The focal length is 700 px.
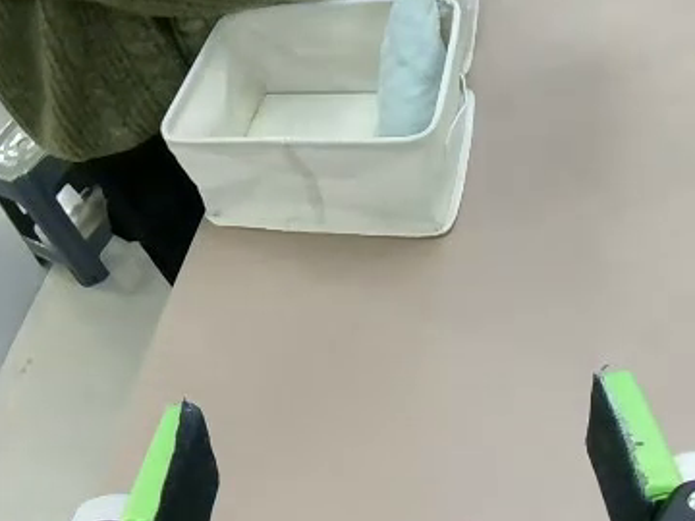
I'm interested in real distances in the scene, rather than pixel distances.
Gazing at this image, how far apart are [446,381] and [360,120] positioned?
0.342 metres

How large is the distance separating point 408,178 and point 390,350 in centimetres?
15.8

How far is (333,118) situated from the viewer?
0.821 meters

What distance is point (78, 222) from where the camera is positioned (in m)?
1.938

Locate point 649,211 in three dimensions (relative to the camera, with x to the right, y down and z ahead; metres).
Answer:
(0.305, -0.046, 0.661)

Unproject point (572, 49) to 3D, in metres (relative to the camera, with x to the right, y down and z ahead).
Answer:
(0.282, -0.259, 0.814)

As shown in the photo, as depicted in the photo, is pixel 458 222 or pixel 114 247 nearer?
pixel 458 222

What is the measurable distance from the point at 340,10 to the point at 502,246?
316 millimetres

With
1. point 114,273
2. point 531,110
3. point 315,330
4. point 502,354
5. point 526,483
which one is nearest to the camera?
point 526,483

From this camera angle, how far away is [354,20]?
29.68 inches

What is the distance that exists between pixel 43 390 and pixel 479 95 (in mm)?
1487

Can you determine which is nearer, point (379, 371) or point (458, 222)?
point (379, 371)

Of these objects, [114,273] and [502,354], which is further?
[114,273]

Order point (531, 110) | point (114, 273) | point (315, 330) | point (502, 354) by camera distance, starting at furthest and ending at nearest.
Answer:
point (114, 273) → point (531, 110) → point (315, 330) → point (502, 354)

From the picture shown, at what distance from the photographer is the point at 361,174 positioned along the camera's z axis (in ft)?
2.115

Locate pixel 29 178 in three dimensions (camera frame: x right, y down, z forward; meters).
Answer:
(-0.822, -0.203, 1.680)

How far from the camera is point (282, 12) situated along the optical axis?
30.06 inches

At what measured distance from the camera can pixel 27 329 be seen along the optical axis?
75.23 inches

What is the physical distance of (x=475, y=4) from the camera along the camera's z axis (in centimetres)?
82.9

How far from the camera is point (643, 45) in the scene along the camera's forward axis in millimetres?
793

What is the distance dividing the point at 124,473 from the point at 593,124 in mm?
610

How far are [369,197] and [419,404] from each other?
0.203 metres

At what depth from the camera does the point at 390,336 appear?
64.9 cm
